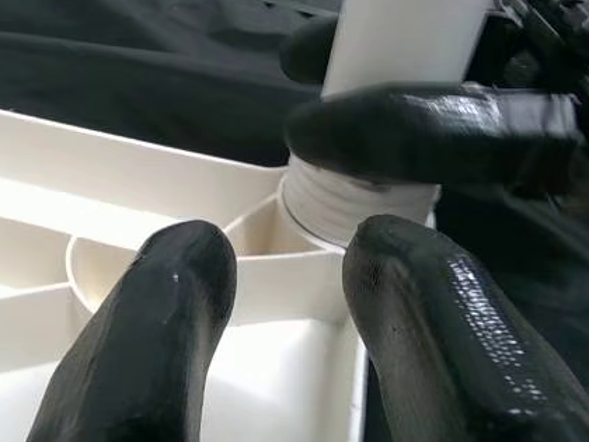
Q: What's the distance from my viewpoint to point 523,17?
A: Somewhere near 184 millimetres.
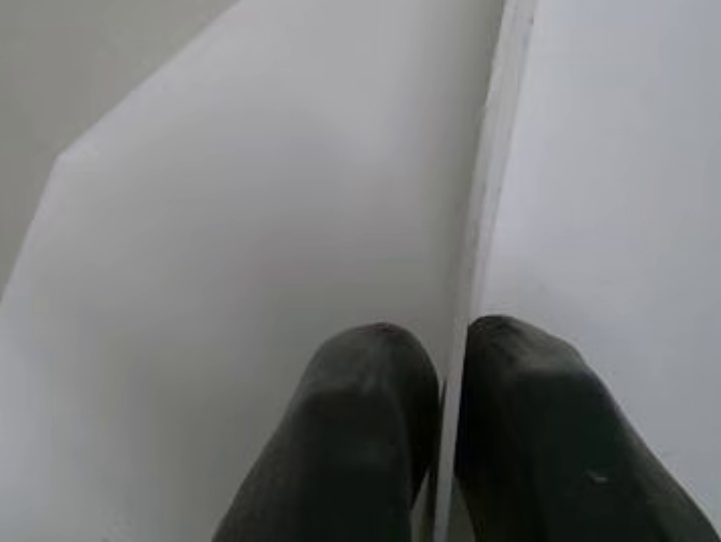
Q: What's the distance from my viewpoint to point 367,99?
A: Somewhere near 139 millimetres.
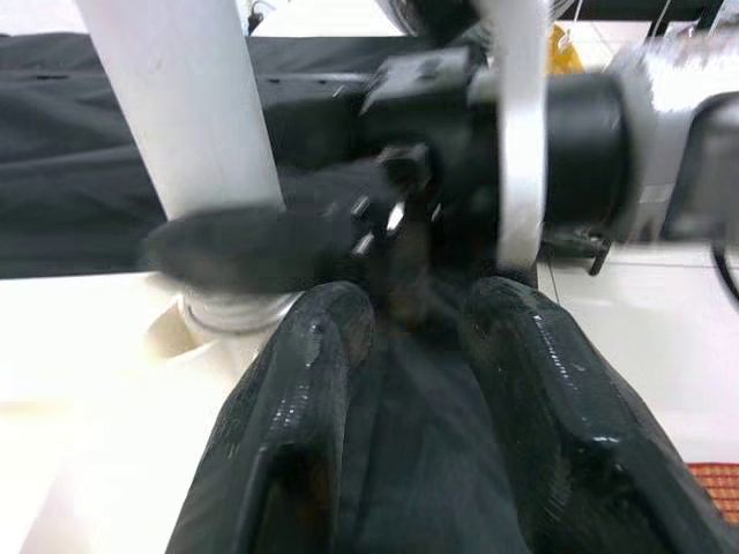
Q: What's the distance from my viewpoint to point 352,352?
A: Somewhere near 89 millimetres.
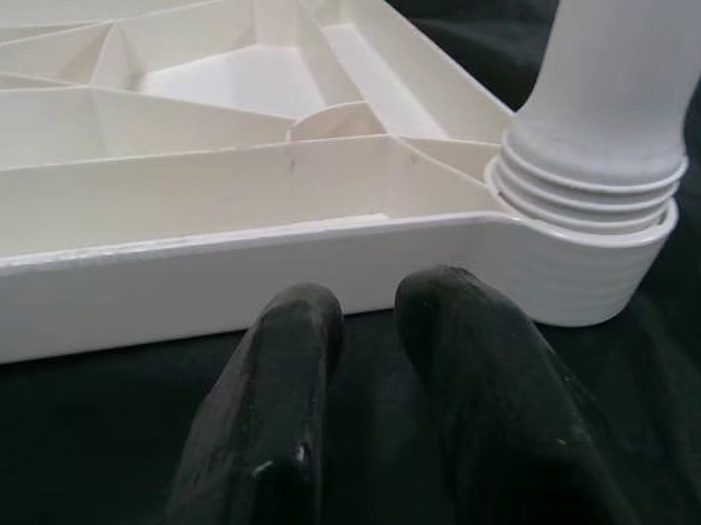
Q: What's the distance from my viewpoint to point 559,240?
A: Somewhere near 136 millimetres.
